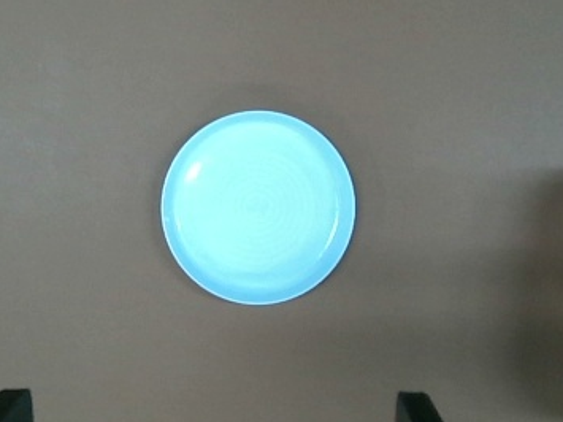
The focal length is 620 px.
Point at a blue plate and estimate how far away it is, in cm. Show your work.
Pixel: (259, 203)
Opposite edges: (162, 207), (354, 207)
Span in pixels = 354 - 162 = 192 px
Physical span ≈ 18.5 cm
Distance = focal length * physical span / span in pixels = 620 * 18.5 / 192 = 59.7 cm
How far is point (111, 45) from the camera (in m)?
0.606
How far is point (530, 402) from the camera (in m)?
0.620
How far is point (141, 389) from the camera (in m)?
0.604
